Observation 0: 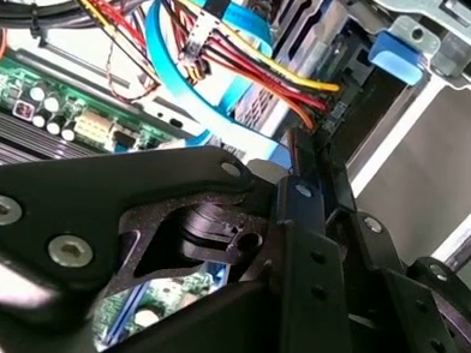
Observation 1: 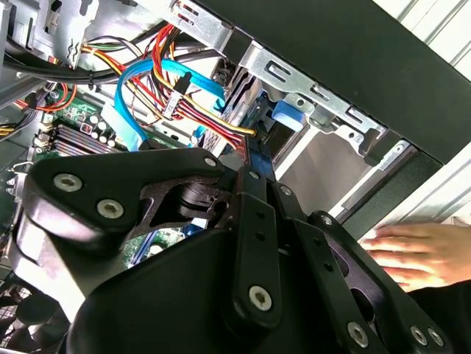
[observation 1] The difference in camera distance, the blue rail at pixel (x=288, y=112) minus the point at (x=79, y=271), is 85 mm.
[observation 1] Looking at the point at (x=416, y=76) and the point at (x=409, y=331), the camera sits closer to the point at (x=409, y=331).
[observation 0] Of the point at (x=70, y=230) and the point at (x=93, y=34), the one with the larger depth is the point at (x=93, y=34).
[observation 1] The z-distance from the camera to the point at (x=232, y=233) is 86 mm.
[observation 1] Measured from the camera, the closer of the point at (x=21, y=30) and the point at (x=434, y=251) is the point at (x=21, y=30).
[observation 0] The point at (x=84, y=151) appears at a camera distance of 315 mm.
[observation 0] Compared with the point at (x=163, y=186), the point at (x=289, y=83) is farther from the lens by 56 mm.
